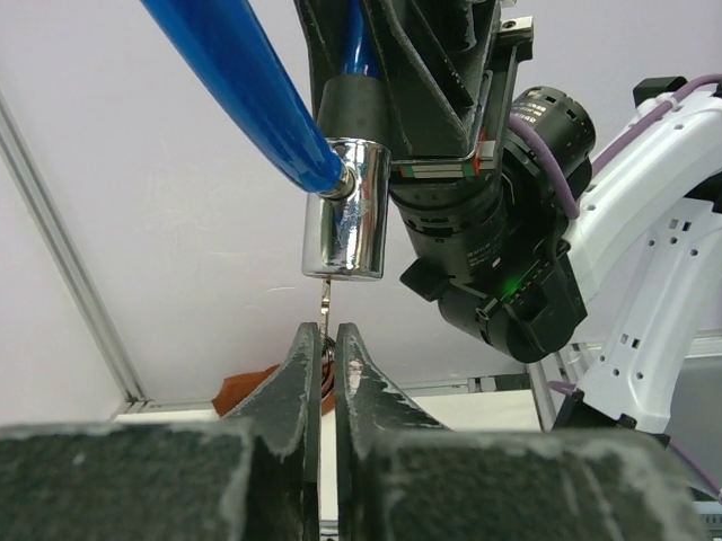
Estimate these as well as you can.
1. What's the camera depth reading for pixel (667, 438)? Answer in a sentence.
I'd estimate 425 mm.
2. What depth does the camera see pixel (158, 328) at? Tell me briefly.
Somewhere near 865 mm.
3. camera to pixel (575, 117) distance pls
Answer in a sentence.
That's 282 mm.
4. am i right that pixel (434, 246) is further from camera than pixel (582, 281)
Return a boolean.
false
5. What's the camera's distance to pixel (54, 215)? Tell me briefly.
785 mm or so.
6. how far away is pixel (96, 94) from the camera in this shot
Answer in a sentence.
It's roughly 691 mm from the lens.
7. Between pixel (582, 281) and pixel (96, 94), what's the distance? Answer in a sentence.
It's about 701 mm.
